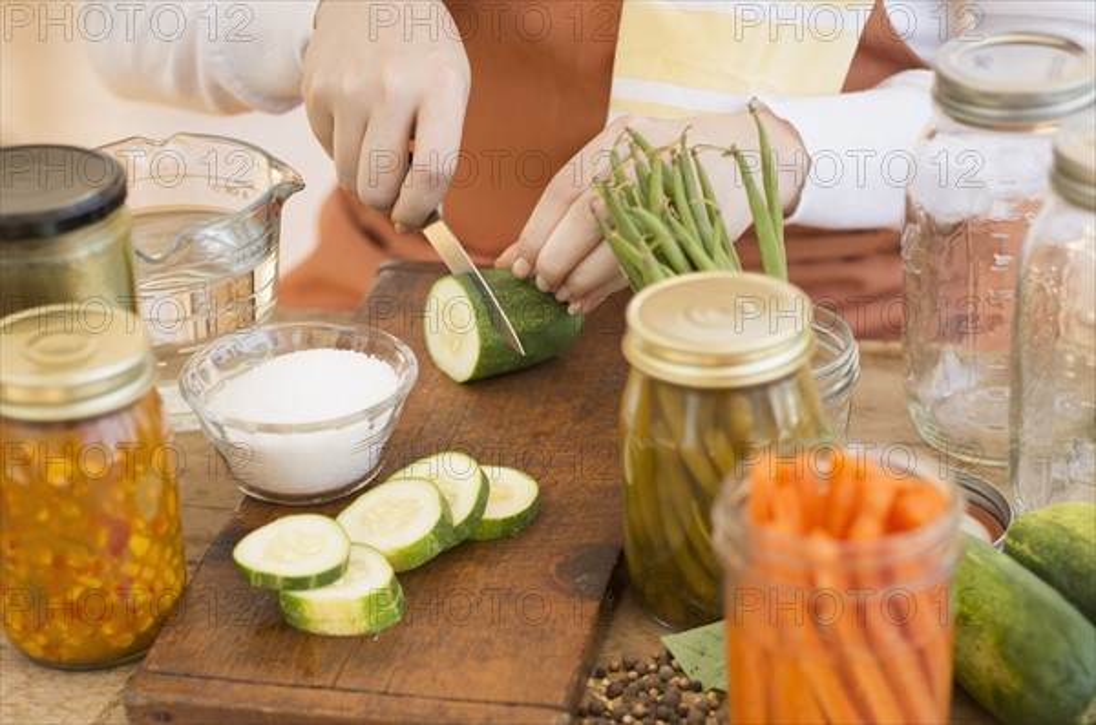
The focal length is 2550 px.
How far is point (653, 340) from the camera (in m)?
0.989
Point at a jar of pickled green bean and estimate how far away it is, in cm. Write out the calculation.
Pixel: (706, 422)
Edge pixels: (654, 616), (742, 273)
Apparent size = sqrt((742 - 654)^2 + (616 - 273)^2) = 354 px
Physical size: about 14.1 cm
Distance = focal length * physical size / apparent size = 2550 * 14.1 / 354 = 101.6 cm
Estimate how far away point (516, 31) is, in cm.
142.0
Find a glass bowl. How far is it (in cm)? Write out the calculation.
Pixel: (296, 442)
Edge pixels: (183, 399), (395, 422)
Apparent size = sqrt((395 - 183)^2 + (422 - 399)^2) = 213 px
Physical size: about 9.5 cm
Distance = focal length * physical size / apparent size = 2550 * 9.5 / 213 = 113.7 cm
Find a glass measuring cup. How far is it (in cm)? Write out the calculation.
Pixel: (203, 243)
Edge pixels: (189, 430), (210, 137)
Apparent size = sqrt((210 - 189)^2 + (430 - 137)^2) = 294 px
Physical size: about 14.1 cm
Distance = focal length * physical size / apparent size = 2550 * 14.1 / 294 = 122.3 cm
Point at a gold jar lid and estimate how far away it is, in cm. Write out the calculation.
Pixel: (718, 329)
Edge pixels: (625, 333), (810, 327)
Apparent size = sqrt((810 - 625)^2 + (333 - 327)^2) = 185 px
Physical size: about 7.2 cm
Distance = focal length * physical size / apparent size = 2550 * 7.2 / 185 = 99.2 cm
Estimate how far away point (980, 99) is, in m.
1.044
